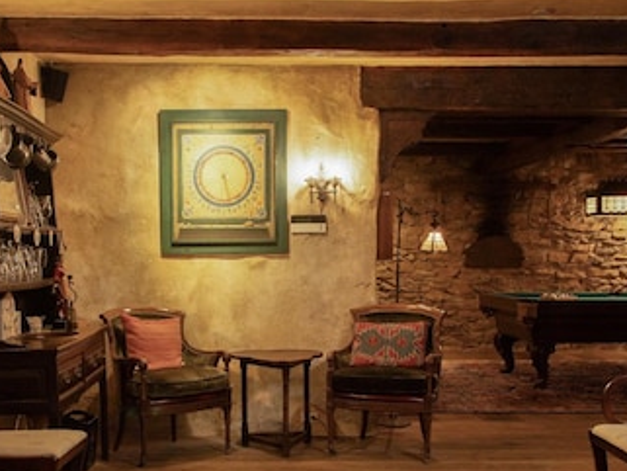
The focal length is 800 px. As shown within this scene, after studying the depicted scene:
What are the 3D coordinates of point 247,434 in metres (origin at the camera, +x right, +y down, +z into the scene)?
(-0.49, 1.45, 5.78)

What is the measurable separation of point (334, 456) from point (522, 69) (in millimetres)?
3232

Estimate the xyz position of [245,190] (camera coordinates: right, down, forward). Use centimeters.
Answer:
(-52, -34, 609)

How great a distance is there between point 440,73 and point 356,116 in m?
0.71

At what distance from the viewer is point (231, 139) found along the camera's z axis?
607 cm

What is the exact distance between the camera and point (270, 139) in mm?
6101

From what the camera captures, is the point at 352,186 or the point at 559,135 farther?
the point at 559,135

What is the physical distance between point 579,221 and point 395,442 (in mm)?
6385

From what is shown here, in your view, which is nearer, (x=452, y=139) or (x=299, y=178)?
(x=299, y=178)

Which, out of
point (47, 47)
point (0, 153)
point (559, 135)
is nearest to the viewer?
point (0, 153)

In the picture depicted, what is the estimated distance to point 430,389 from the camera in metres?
5.37

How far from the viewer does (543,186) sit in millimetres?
11107

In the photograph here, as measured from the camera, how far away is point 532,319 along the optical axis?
790cm

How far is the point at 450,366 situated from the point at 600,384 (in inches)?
71.4

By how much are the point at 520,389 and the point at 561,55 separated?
4.05 metres

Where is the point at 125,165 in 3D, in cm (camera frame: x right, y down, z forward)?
(-142, -53, 600)

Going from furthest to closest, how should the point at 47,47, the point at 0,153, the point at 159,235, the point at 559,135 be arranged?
the point at 559,135 → the point at 159,235 → the point at 47,47 → the point at 0,153

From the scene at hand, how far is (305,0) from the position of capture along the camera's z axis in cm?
472

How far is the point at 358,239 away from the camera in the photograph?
6.22m

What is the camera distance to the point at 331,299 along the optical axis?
242 inches

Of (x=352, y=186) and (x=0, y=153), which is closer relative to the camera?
(x=0, y=153)

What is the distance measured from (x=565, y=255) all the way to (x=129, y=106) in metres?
7.16

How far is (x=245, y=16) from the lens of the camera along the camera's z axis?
5046 millimetres
